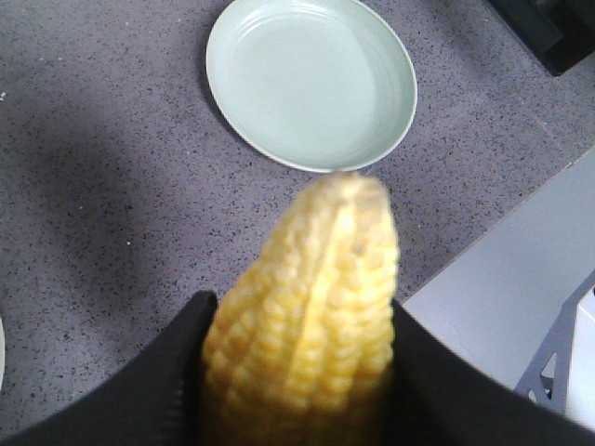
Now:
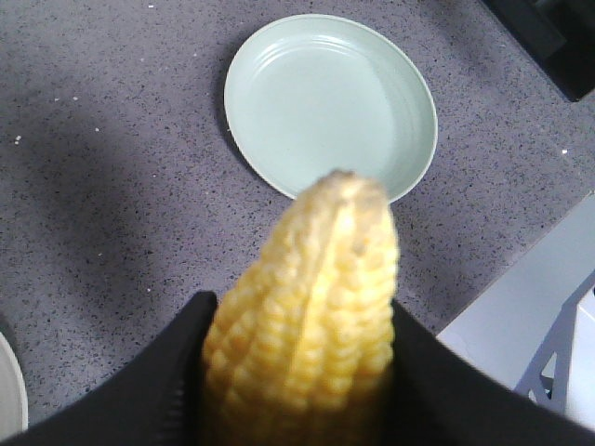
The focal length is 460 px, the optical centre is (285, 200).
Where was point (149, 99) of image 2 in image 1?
[132, 61]
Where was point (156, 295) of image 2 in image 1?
[136, 249]
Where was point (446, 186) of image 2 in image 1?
[426, 153]
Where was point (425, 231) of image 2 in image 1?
[403, 196]
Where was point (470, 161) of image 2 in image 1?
[451, 130]
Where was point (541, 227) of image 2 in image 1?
[519, 195]
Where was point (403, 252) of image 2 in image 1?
hidden
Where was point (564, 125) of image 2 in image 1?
[546, 98]
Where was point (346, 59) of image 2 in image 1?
[329, 27]
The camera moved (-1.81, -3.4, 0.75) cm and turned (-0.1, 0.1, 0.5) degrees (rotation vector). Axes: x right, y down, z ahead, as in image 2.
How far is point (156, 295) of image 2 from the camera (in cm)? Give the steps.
In image 1: (136, 249)
Lens distortion: small
With the camera's turn undone = (136, 249) rotated by (0.1, -0.1, -0.5) degrees = (136, 250)
Disparity in y = 250 - 295 = -45 px
Pixels from centre = 250 - 200 = 50 px
Depth = (focal length * move down - pixels from centre * move ahead) / disparity = (460 * (-3.4) - 50 * 0.75) / (-45) = (-1564 - 37.5) / (-45) = -1601.5 / (-45) = 35.6 cm
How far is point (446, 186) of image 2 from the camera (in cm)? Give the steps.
In image 1: (426, 153)
Lens distortion: small
With the camera's turn undone = (426, 153) rotated by (0.1, -0.1, -0.5) degrees = (425, 151)
Disparity in y = 151 - 186 = -35 px
Pixels from centre = 151 - 200 = -49 px
Depth = (focal length * move down - pixels from centre * move ahead) / disparity = (460 * (-3.4) - (-49) * 0.75) / (-35) = (-1564 - (-36.75)) / (-35) = -1527.25 / (-35) = 43.6 cm
